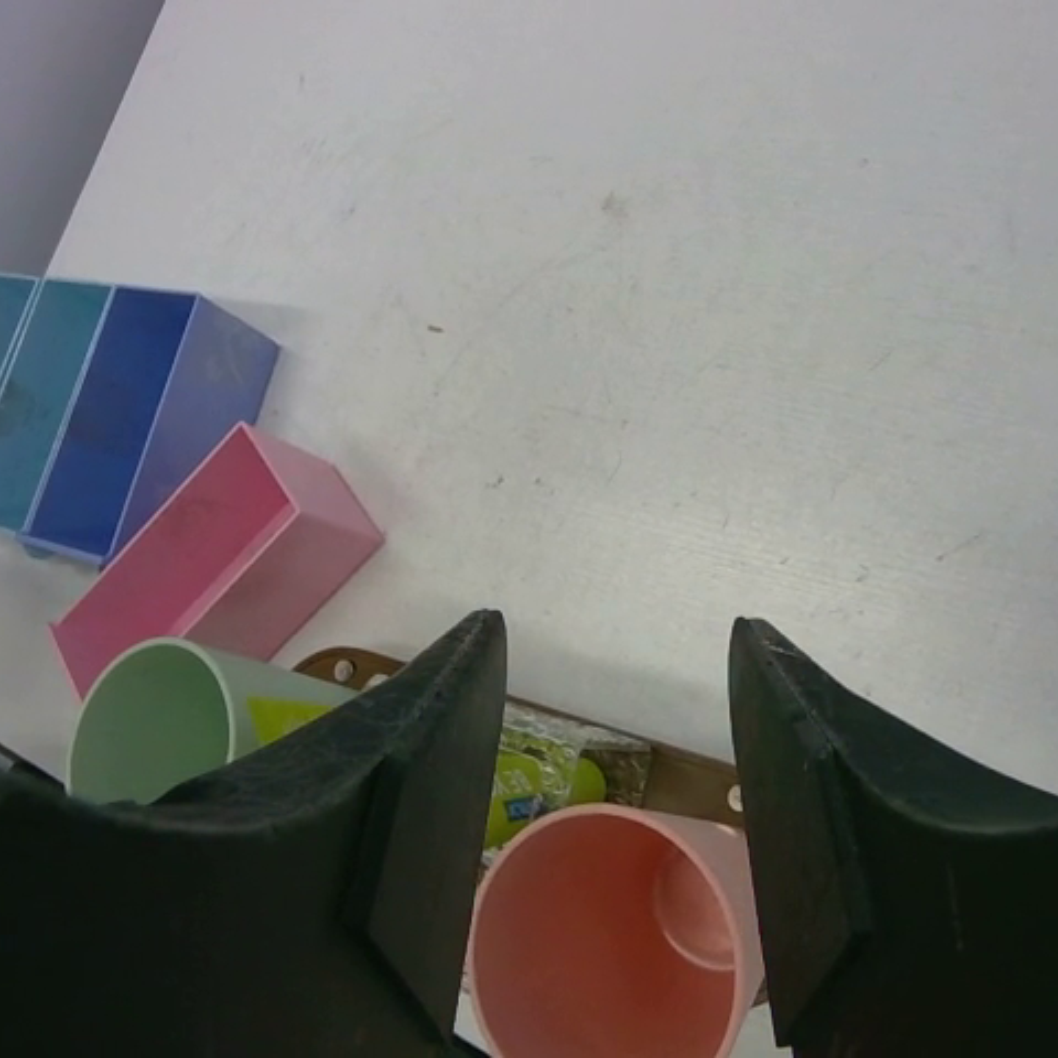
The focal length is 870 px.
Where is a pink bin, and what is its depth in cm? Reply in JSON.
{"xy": [289, 527], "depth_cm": 43.8}
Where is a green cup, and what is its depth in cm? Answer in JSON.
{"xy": [177, 706], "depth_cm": 37.9}
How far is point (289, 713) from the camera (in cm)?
29.6
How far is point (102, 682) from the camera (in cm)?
34.6
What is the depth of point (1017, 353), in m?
0.40
